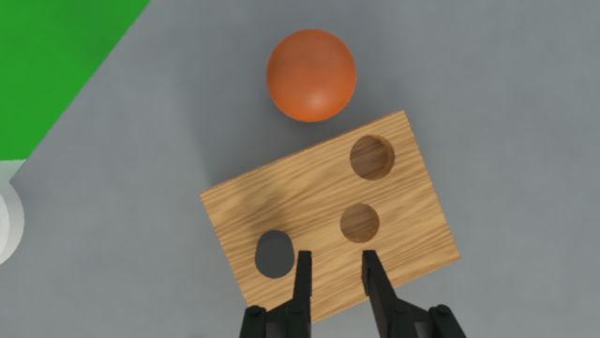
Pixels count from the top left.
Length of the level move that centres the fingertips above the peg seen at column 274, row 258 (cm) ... 3
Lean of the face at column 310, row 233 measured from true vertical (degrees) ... 90
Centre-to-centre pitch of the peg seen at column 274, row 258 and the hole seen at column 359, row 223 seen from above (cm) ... 6
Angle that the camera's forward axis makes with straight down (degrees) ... 5
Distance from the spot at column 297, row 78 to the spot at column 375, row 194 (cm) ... 10
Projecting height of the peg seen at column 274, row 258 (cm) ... 3
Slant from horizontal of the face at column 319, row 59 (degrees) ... 9
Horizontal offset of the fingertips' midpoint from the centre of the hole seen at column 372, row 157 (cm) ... 6
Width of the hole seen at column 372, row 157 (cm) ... 3
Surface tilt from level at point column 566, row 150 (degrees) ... 0
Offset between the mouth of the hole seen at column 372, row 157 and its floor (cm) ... 2
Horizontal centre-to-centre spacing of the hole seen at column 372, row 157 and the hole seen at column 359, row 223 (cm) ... 5
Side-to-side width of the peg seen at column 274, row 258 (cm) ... 3
